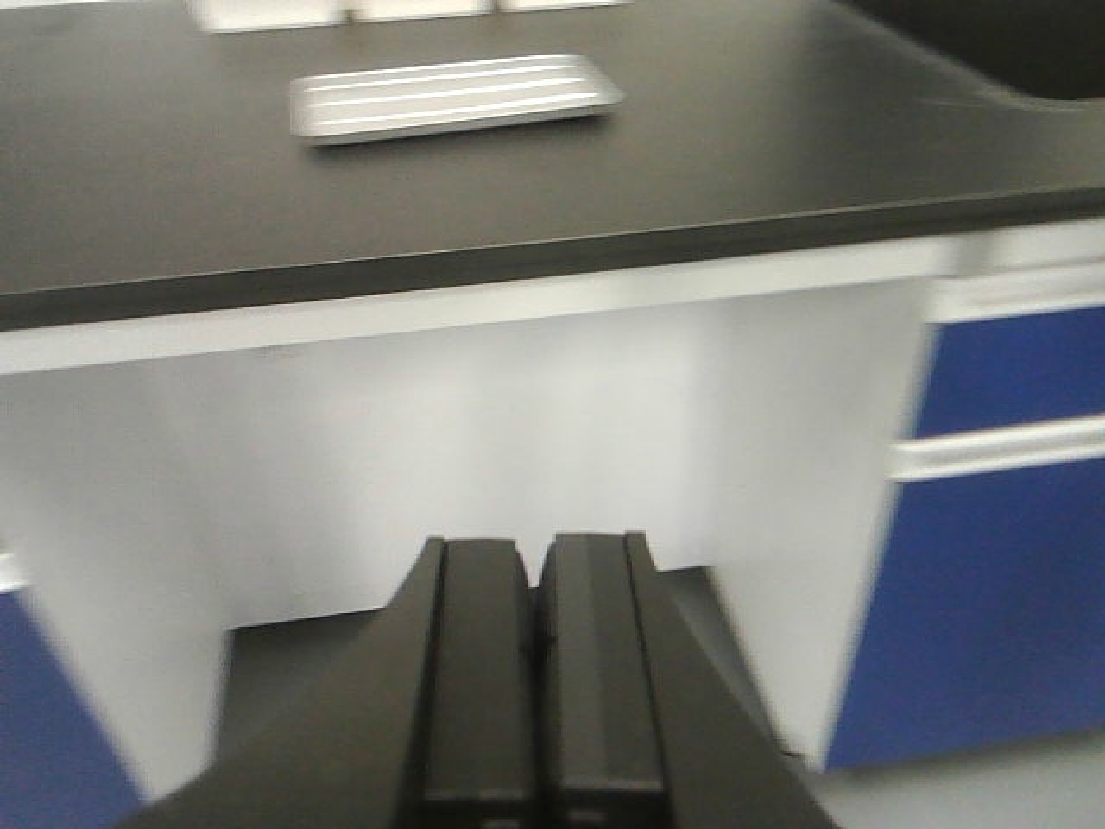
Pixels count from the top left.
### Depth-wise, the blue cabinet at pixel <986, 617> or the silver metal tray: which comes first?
the silver metal tray

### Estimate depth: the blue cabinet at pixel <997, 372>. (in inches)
24.7 inches

